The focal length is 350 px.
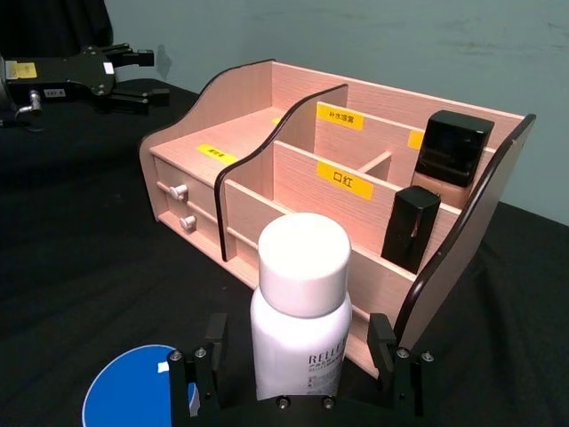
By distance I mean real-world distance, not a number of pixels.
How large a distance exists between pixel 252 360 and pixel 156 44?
30.46 inches

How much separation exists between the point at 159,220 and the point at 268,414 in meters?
0.309

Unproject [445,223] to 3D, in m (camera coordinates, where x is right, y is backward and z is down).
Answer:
(0.104, -0.222, 0.006)

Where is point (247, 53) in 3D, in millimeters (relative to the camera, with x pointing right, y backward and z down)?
(-60, -611, -280)

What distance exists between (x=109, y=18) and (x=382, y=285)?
0.988 meters

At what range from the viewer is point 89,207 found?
39.8 cm

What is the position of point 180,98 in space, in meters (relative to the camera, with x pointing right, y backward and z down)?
(-0.210, -0.727, -0.241)

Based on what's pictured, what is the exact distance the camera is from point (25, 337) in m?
0.260

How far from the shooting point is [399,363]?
13.1 centimetres

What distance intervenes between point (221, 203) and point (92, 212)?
199mm

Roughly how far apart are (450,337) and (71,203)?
41.4 centimetres

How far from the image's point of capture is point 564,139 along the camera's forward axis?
0.358m

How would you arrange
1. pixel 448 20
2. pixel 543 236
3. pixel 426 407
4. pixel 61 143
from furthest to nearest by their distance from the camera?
pixel 61 143 → pixel 448 20 → pixel 543 236 → pixel 426 407

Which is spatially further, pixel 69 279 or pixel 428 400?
pixel 69 279

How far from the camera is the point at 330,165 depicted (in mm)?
267

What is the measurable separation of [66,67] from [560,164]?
531 millimetres

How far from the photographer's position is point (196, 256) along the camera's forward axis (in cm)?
33.4

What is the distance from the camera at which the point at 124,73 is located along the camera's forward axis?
0.940 m

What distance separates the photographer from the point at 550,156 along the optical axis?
373mm

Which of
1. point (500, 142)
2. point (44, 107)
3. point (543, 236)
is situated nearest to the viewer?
point (500, 142)

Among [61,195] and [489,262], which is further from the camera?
[61,195]

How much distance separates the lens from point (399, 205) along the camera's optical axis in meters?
0.200

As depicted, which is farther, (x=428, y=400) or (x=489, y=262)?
(x=489, y=262)
